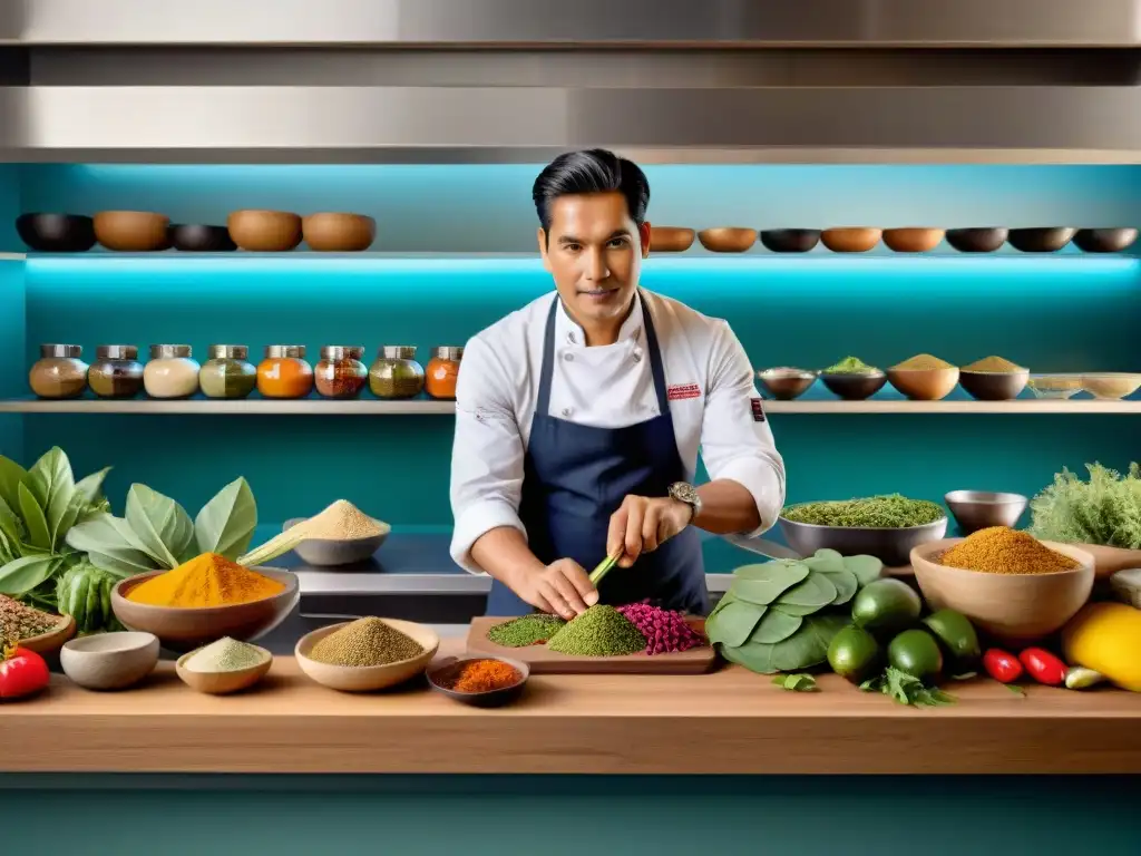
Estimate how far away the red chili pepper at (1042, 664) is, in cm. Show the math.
Edges: (1019, 654), (1065, 677)
Physical size ~ 7.5 cm
Size in the image = sqrt((1065 - 1019)**2 + (677 - 654)**2) = 51 px
Focal length ~ 1020 px
Depth = focal length * physical size / size in the image = 1020 * 7.5 / 51 = 150.0 cm
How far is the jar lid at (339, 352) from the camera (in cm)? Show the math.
Edges: (320, 353), (363, 353)
Physical size ~ 14.5 cm
Size in the image = 363 - 320 = 43 px
Depth = focal length * physical size / size in the image = 1020 * 14.5 / 43 = 344.0 cm
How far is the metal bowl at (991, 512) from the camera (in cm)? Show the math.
Edges: (950, 512), (1028, 500)
Physical size ~ 23.4 cm
Size in the image = sqrt((1028 - 950)**2 + (512 - 500)**2) = 79 px
Depth = focal length * physical size / size in the image = 1020 * 23.4 / 79 = 302.1 cm
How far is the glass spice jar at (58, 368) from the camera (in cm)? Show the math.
Edges: (28, 373), (87, 372)
Physical size ~ 19.8 cm
Size in the image = sqrt((87 - 28)**2 + (373 - 372)**2) = 59 px
Depth = focal length * physical size / size in the image = 1020 * 19.8 / 59 = 342.3 cm
